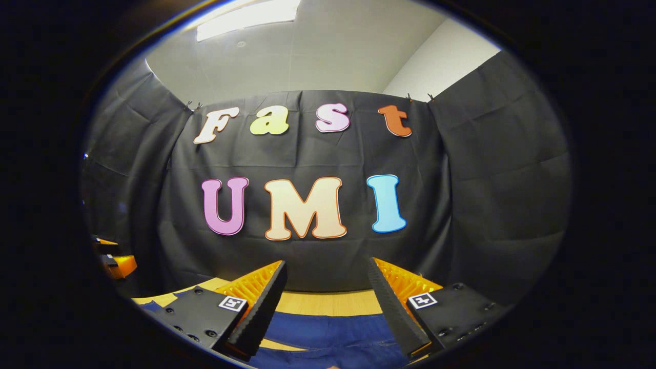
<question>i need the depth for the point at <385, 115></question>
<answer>Approximately 0.84 m.</answer>
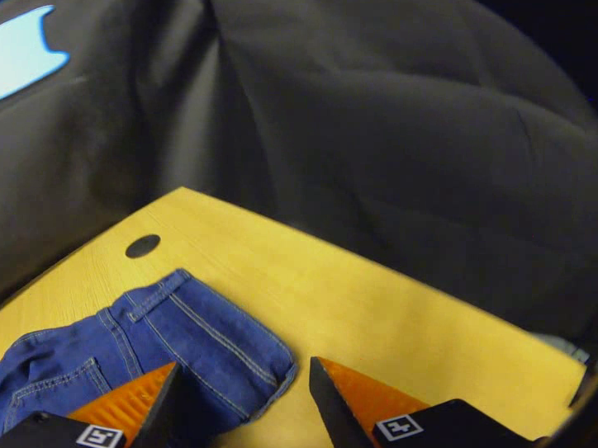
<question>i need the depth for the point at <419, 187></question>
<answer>Approximately 0.47 m.</answer>
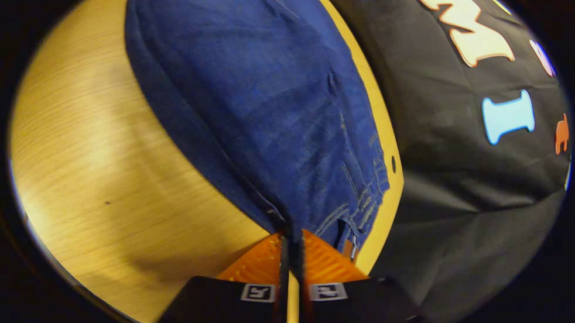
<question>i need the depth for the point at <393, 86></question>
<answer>Approximately 0.49 m.</answer>
